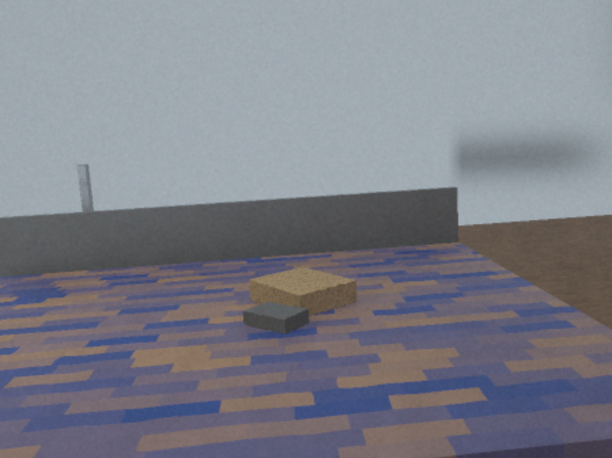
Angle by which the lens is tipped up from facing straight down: 81 degrees
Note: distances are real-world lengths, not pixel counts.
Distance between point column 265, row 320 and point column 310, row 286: 108 mm
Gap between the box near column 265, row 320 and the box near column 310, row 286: 9 mm
